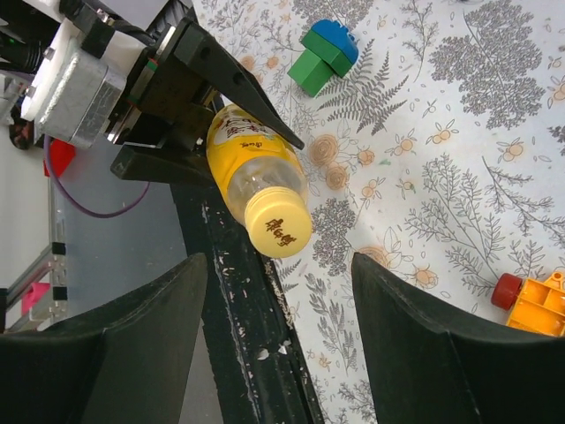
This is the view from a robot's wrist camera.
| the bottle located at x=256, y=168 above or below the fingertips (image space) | Above. |
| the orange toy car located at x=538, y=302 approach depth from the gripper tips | 3.1 centimetres. |
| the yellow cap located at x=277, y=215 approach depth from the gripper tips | 1.8 centimetres. |
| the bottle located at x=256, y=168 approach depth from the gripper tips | 5.8 centimetres. |
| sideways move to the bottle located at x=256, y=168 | Left by 1.3 centimetres. |
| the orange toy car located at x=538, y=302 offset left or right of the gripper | Right by 18.6 centimetres. |
